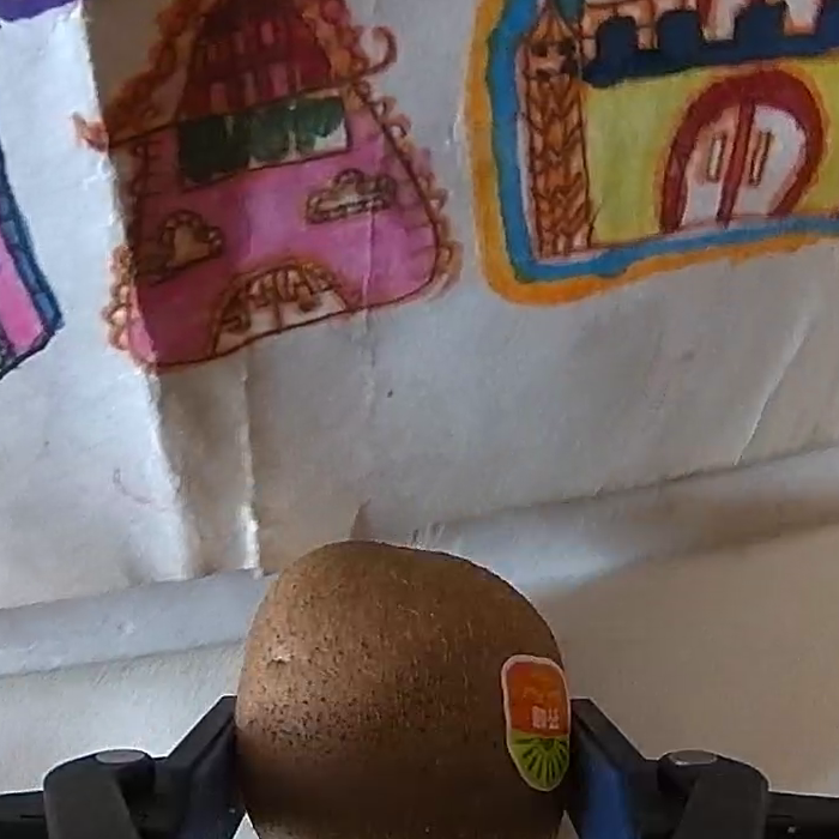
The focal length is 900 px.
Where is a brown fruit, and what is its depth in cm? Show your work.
Position in the image: (380, 779)
Opposite edges: (238, 745), (509, 738)
Span in the image = √((509 - 238)² + (745 - 738)²) = 271 px
Physical span ≈ 3.7 cm
Depth = focal length × physical span / span in the image = 900 × 3.7 / 271 = 12.3 cm
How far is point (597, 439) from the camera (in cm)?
16.2
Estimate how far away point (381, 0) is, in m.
0.099
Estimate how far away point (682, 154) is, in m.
0.122
